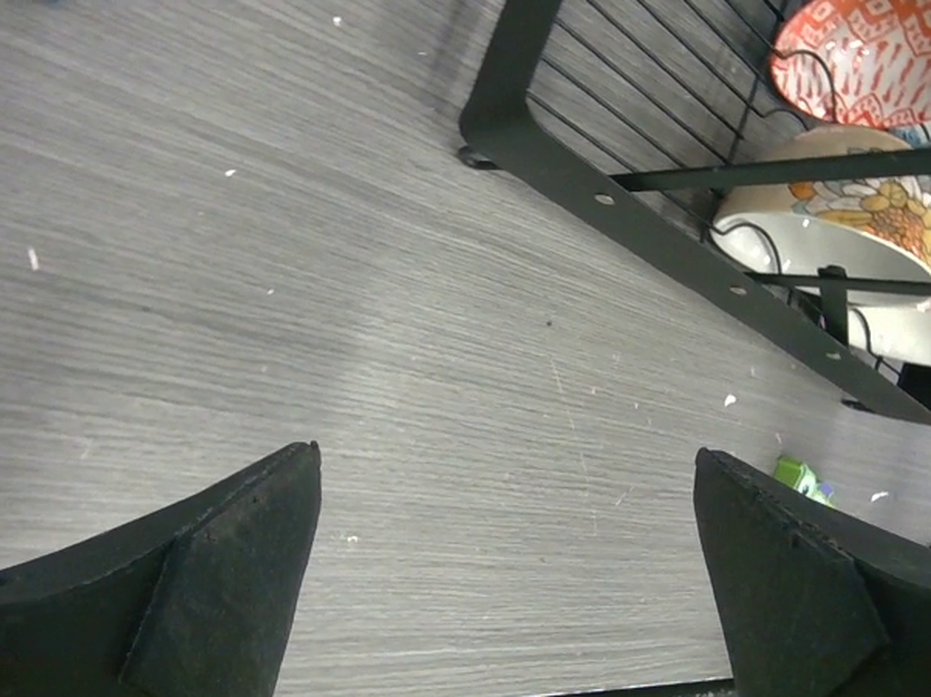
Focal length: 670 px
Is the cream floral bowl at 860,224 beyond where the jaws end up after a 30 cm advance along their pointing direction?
no
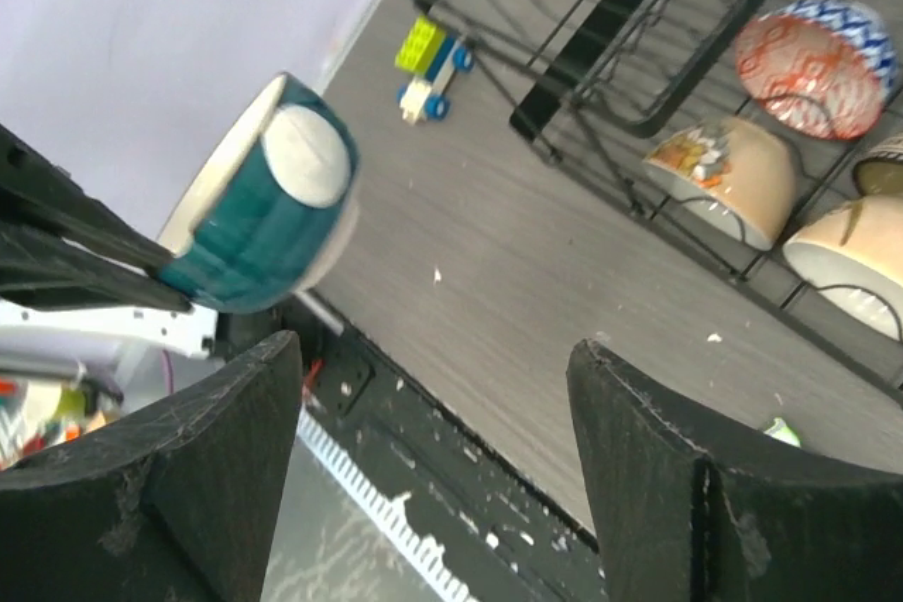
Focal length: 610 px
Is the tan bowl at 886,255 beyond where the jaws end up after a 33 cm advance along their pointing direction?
no
